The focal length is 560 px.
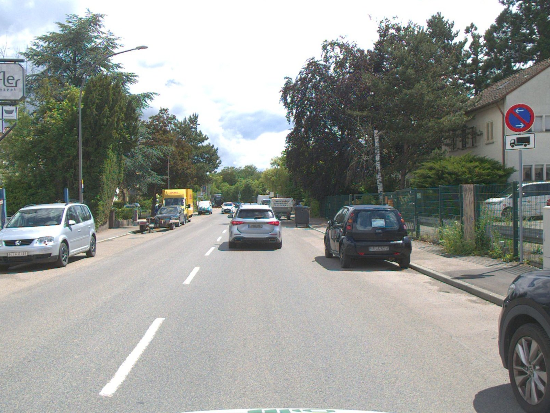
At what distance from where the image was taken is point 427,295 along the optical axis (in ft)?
31.1

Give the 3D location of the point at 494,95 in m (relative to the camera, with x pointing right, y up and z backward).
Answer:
(14.15, 6.80, -36.05)

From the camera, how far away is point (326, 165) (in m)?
42.8

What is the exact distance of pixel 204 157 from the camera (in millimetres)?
74632

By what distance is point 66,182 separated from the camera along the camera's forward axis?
32686 millimetres

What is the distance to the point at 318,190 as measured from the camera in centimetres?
4318

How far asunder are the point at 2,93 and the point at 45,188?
13.7 metres

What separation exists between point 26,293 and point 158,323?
4.21 meters

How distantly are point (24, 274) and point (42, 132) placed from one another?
65.8 ft

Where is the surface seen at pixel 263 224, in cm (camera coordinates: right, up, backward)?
(-37, -55, -1782)

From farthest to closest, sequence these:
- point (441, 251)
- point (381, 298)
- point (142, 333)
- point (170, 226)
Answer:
point (170, 226)
point (441, 251)
point (381, 298)
point (142, 333)

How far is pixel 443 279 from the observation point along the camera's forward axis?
443 inches

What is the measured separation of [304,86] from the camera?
1706 inches

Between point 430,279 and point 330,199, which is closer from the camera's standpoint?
point 430,279

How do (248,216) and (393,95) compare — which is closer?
(248,216)

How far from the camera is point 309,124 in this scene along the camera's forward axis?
41172mm

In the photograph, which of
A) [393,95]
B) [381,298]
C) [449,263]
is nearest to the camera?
[381,298]

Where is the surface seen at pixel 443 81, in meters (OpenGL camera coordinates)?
(13.81, 9.82, -45.84)

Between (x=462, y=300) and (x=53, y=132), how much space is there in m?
27.1

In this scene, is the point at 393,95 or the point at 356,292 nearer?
the point at 356,292

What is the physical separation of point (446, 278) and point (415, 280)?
2.07 ft

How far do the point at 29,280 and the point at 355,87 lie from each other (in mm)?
32977

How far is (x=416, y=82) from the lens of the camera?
1428 inches
